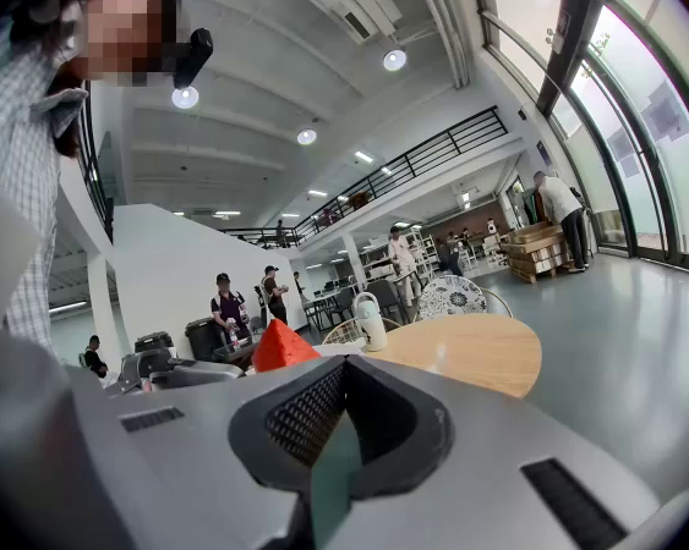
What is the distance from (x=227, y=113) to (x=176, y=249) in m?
3.496

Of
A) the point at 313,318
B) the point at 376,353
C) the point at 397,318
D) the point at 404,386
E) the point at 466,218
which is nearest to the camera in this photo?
the point at 404,386

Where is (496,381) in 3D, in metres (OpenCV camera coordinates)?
(0.306, 0.221, 0.284)

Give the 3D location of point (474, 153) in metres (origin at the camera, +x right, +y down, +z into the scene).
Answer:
(2.783, -2.586, 3.005)

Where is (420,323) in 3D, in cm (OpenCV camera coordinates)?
(33.0, 21.3, 76.2)

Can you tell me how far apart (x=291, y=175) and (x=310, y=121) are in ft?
6.207

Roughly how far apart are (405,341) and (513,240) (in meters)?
3.249

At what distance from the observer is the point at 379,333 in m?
0.643

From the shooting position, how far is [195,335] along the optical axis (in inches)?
89.11

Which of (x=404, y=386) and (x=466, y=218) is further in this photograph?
(x=466, y=218)

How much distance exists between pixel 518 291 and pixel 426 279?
239.8cm

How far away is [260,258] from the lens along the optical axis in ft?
13.898

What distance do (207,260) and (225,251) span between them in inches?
19.76

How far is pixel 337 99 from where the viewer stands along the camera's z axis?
3.677m

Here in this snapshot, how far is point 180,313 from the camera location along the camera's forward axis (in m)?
2.357

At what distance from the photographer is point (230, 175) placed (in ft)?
15.318

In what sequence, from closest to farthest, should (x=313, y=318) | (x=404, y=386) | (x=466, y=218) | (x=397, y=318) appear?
(x=404, y=386), (x=397, y=318), (x=313, y=318), (x=466, y=218)

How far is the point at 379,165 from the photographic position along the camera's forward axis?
4810 millimetres

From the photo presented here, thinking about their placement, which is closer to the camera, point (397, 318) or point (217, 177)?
point (397, 318)

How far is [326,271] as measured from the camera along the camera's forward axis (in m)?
6.607

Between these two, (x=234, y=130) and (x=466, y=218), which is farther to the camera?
(x=466, y=218)

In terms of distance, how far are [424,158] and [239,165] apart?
5094 millimetres

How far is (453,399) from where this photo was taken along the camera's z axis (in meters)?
0.056
